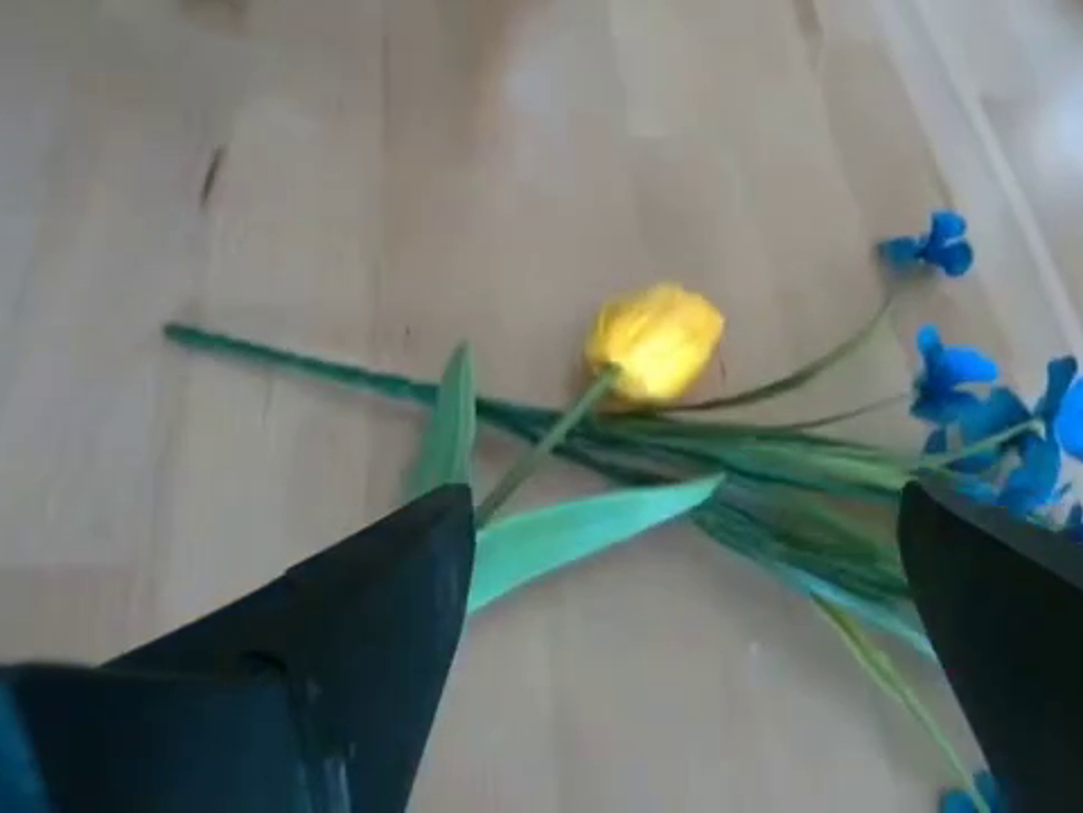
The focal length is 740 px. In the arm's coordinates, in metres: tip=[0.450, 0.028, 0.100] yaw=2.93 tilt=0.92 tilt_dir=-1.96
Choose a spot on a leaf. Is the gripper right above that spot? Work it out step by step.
Leaf: pixel (533, 543)
Spot straight below the gripper: (565, 661)
Offset right in the picture ≈ -0.014 m
Offset up in the picture ≈ 0.021 m
Picture right, in the arm's axes = (cos(yaw), sin(yaw)) = (cos(2.93), sin(2.93)) = (-0.978, 0.210)
Picture up, in the arm's axes = (-sin(yaw), cos(yaw)) = (-0.210, -0.978)
Move = offset right × picture right + offset up × picture up = -0.014 × (-0.978, 0.210) + 0.021 × (-0.210, -0.978) = (0.009, -0.023) m
New position = tip + move = (0.450, 0.028) + (0.009, -0.023) = (0.459, 0.005) m
Length of the move = √(0.009² + (-0.023)²) = 0.025 m
Lined up (within 0.02 m)? 0.025 ≥ 0.02, so no
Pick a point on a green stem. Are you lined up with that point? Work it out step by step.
Green stem: pixel (513, 477)
Spot straight below the gripper: (565, 661)
Offset right in the picture ≈ -0.019 m
Offset up in the picture ≈ 0.040 m
Picture right, in the arm's axes = (cos(yaw), sin(yaw)) = (cos(2.93), sin(2.93)) = (-0.978, 0.210)
Picture up, in the arm's axes = (-sin(yaw), cos(yaw)) = (-0.210, -0.978)
Move = offset right × picture right + offset up × picture up = -0.019 × (-0.978, 0.210) + 0.040 × (-0.210, -0.978) = (0.010, -0.043) m
New position = tip + move = (0.450, 0.028) + (0.010, -0.043) = (0.460, -0.015) m
Length of the move = √(0.010² + (-0.043)²) = 0.044 m
Lined up (within 0.02 m)? 0.044 ≥ 0.02, so no
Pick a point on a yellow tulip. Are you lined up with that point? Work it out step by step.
Yellow tulip: pixel (659, 328)
Spot straight below the gripper: (565, 661)
Offset right in the picture ≈ 0.018 m
Offset up in the picture ≈ 0.085 m
Picture right, in the arm's axes = (cos(yaw), sin(yaw)) = (cos(2.93), sin(2.93)) = (-0.978, 0.210)
Picture up, in the arm's axes = (-sin(yaw), cos(yaw)) = (-0.210, -0.978)
Move = offset right × picture right + offset up × picture up = 0.018 × (-0.978, 0.210) + 0.085 × (-0.210, -0.978) = (-0.035, -0.079) m
New position = tip + move = (0.450, 0.028) + (-0.035, -0.079) = (0.415, -0.051) m
Length of the move = √((-0.035)² + (-0.079)²) = 0.086 m
Lined up (within 0.02 m)? 0.086 ≥ 0.02, so no
